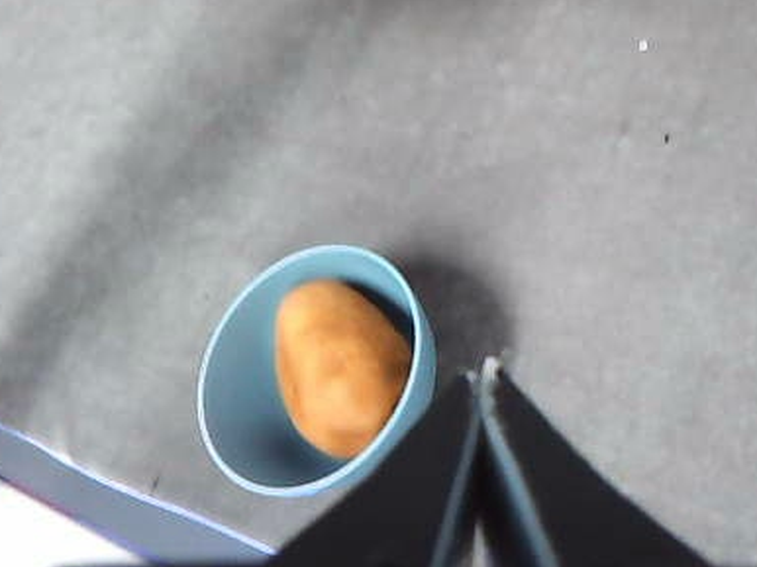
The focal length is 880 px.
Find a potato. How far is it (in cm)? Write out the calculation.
Pixel: (344, 361)
Edge pixels: (287, 410), (382, 314)
Size in pixels = √((382 − 287)² + (410 − 314)²) = 135 px
Real size ≈ 6.3 cm
Depth = focal length × real size ÷ size in pixels = 880 × 6.3 ÷ 135 = 41.1 cm
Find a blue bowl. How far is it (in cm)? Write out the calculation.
Pixel: (252, 440)
Edge pixels: (220, 467), (405, 283)
Size in pixels = √((405 − 220)² + (467 − 283)²) = 261 px
Real size ≈ 11.9 cm
Depth = focal length × real size ÷ size in pixels = 880 × 11.9 ÷ 261 = 40.1 cm
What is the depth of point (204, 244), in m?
0.556
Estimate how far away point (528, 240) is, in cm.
46.3
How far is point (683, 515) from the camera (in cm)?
37.3
